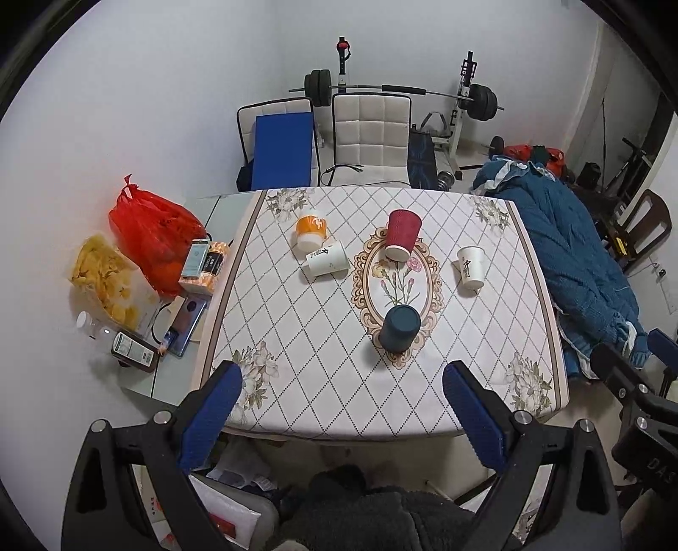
Prompt: Need the farther of point (153, 110) and point (410, 476) from the camera.
Response: point (410, 476)

Prompt: Point to any table. If something is missing from the image, reply "None".
Response: (424, 407)

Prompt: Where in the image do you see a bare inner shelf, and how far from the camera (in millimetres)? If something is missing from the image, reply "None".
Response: None

